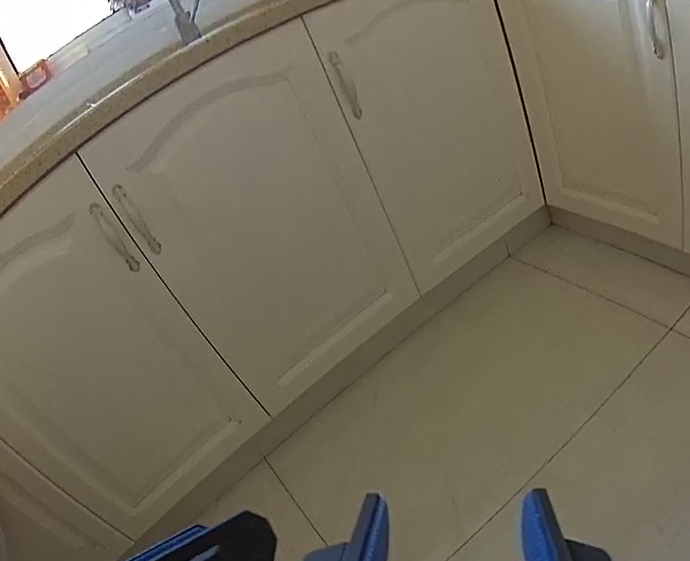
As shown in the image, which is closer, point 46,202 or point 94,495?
point 46,202

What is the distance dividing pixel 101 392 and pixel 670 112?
3.776ft

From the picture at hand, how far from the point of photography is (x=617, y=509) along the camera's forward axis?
2.159ft

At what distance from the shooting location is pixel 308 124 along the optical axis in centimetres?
88.8

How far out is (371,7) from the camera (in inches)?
33.83

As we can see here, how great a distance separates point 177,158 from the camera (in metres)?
0.795

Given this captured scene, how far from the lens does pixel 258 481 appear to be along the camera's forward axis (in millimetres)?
1038

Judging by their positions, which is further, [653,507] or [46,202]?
[46,202]

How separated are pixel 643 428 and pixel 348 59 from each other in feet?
2.765

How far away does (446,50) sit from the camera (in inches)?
38.00

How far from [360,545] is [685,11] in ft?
2.968

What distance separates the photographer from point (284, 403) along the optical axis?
1.061m

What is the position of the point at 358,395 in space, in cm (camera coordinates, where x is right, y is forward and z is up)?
(2.8, 110.6, -25.1)

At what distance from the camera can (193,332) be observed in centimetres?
90.9

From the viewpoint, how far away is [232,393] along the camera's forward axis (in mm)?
989

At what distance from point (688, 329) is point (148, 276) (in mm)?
1023

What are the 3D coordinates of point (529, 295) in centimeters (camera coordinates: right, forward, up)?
(42.2, 112.8, -2.7)

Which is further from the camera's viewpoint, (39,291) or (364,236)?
(364,236)

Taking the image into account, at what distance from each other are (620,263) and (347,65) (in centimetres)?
76.0

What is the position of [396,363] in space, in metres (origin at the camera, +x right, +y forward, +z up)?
(0.116, 1.134, -0.185)

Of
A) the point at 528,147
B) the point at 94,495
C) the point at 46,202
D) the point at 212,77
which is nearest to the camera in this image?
the point at 46,202

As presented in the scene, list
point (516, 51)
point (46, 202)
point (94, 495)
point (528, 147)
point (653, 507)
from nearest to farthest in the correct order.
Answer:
point (653, 507)
point (46, 202)
point (94, 495)
point (516, 51)
point (528, 147)

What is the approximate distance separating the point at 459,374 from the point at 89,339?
73.2 centimetres
